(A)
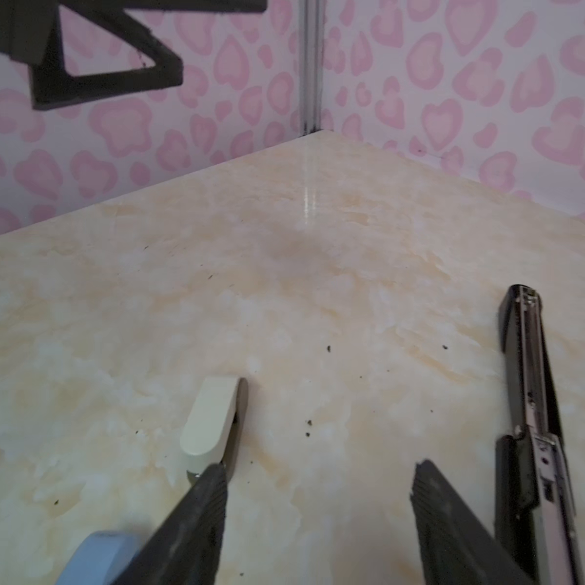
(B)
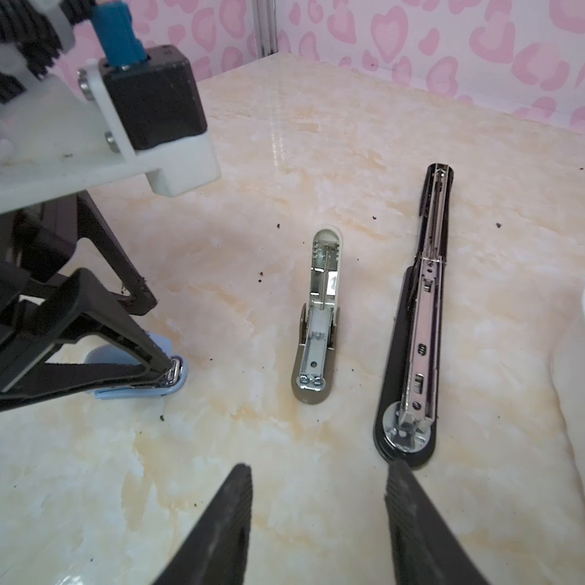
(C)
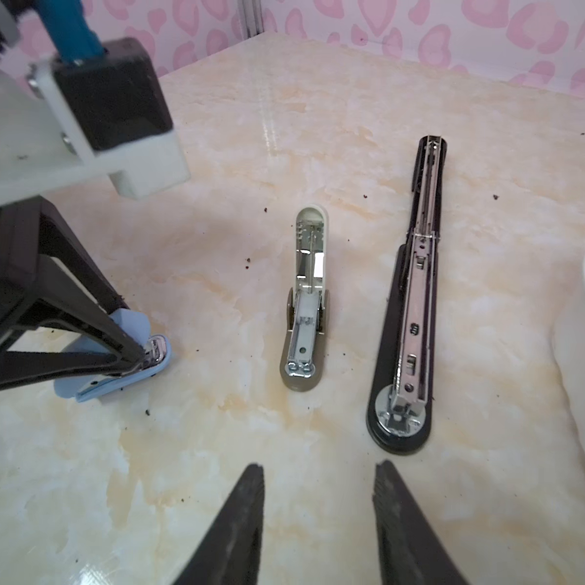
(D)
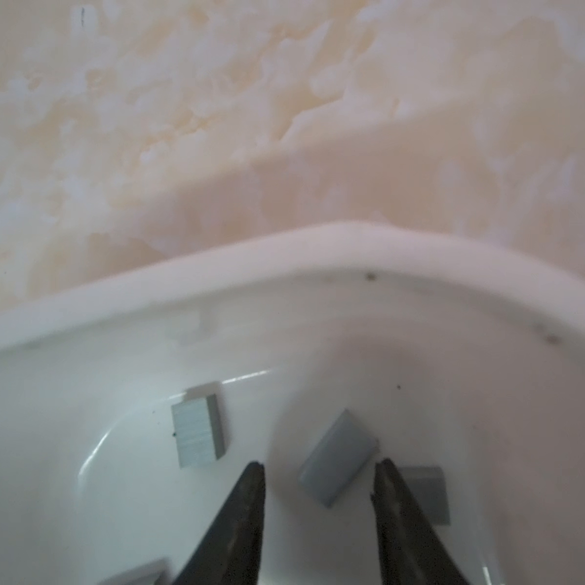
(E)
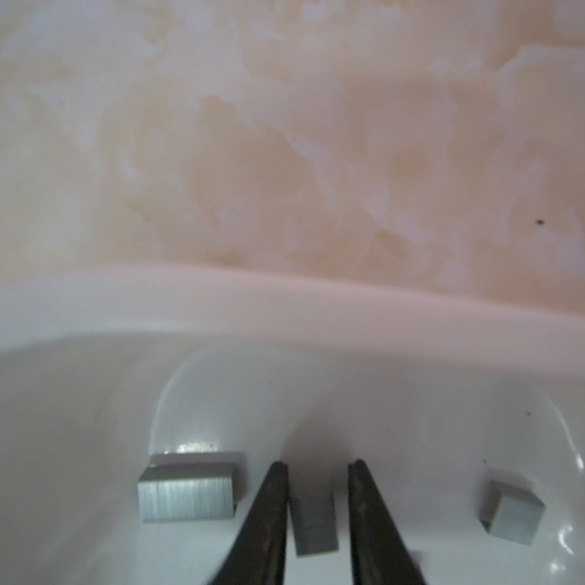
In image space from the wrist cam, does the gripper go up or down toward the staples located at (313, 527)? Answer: down
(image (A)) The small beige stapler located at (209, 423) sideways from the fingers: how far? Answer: 0.059 m to the left
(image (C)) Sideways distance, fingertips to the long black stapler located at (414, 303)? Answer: 0.065 m to the right
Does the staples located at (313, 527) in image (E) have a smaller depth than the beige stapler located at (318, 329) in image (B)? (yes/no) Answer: yes
